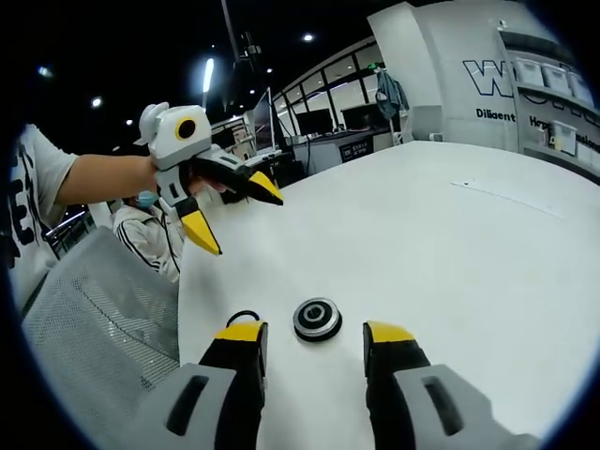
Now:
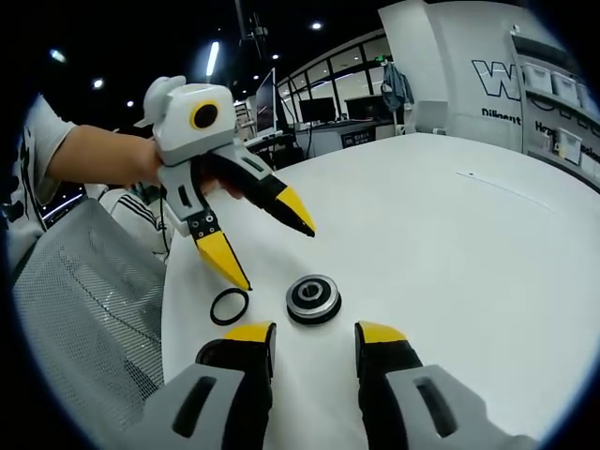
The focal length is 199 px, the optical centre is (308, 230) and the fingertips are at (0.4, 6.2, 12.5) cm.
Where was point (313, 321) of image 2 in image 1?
[317, 339]
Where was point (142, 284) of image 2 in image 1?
[157, 306]
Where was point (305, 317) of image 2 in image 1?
[310, 335]
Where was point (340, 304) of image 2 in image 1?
[341, 322]
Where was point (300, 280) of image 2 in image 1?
[305, 303]
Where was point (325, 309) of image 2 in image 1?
[328, 328]
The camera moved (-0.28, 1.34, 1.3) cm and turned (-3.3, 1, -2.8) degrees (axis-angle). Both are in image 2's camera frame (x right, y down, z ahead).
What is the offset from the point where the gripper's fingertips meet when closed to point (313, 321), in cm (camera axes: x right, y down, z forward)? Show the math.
Match in image 1: (317, 339)
Lens distortion: too large to triangulate
Depth ~ 13.7 cm
Right of the camera ~ 0.3 cm
Down from the camera ~ 6.8 cm
Offset = (right, down, depth) - fingertips = (0.3, 6.8, 13.7) - (0.4, 6.2, 12.5) = (-0.1, 0.6, 1.2) cm
Between the fingers? maybe
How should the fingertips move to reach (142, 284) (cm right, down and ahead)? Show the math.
Match in image 1: (157, 306)
Lens distortion: too large to triangulate
Depth ~ 21.1 cm
Right of the camera ~ -24.9 cm
Down from the camera ~ 8.1 cm
Offset = (right, down, depth) - fingertips = (-24.9, 8.1, 21.1) - (0.4, 6.2, 12.5) = (-25.3, 1.9, 8.6) cm
Between the fingers? no
